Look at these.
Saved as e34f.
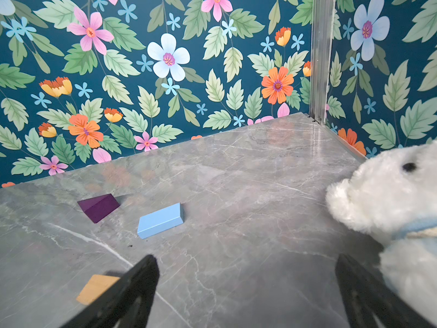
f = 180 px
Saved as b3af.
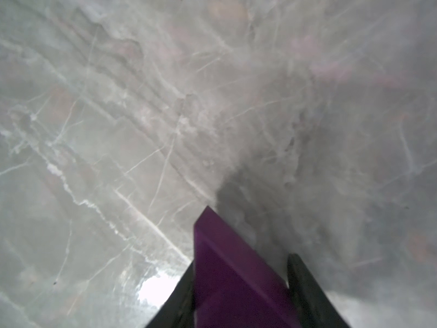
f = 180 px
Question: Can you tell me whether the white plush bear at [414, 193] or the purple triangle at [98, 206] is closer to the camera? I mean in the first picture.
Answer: The white plush bear

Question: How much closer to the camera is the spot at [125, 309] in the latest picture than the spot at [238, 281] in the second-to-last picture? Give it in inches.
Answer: 3.2 in

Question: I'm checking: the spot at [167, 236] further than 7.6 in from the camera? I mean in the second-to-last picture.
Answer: Yes

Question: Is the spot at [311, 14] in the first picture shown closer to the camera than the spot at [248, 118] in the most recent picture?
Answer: No

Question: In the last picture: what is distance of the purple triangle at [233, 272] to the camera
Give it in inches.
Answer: 2.7 in

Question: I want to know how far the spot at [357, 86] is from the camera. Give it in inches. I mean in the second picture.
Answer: 3.3 in

